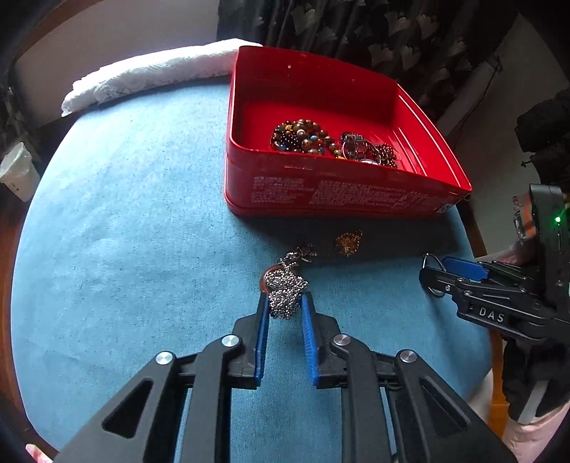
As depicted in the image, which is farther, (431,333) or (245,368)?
(431,333)

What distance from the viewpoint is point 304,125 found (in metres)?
0.197

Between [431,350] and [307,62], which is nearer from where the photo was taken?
[431,350]

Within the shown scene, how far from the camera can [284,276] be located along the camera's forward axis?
134mm

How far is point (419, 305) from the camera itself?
168 mm

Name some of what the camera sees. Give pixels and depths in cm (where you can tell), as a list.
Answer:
- red tin (320,192): 14.8 cm
- bunched silver chain (285,289)
- small gold pendant (348,243): 16.9 cm
- white lace cloth (153,75)

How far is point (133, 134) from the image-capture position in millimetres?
177

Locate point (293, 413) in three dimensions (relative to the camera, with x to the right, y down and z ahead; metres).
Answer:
(0.005, 0.115, 0.113)

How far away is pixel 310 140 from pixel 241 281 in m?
0.144

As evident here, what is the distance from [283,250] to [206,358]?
10.6 centimetres

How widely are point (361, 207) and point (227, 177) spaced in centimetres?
10.8

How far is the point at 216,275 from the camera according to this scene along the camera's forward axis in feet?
0.470

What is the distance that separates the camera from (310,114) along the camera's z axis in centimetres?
24.6

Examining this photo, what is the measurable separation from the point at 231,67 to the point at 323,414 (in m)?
0.413

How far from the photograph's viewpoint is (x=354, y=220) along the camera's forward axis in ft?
0.619

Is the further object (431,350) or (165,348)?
(431,350)

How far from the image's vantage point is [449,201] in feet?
0.582

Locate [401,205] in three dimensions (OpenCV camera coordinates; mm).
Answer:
(106, -33, 176)
